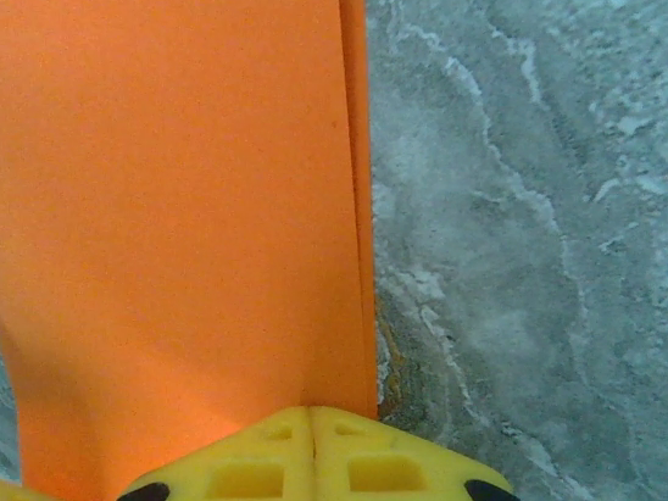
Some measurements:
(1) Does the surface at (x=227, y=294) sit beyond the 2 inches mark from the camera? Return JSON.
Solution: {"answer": true}
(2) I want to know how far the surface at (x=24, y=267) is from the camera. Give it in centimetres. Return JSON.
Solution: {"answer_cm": 10.5}
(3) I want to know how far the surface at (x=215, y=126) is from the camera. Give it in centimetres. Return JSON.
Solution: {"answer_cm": 7.9}
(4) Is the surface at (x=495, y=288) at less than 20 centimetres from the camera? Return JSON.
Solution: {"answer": true}
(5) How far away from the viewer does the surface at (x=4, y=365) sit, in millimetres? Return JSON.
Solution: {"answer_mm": 121}
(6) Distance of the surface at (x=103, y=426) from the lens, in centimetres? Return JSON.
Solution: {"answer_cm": 11.3}
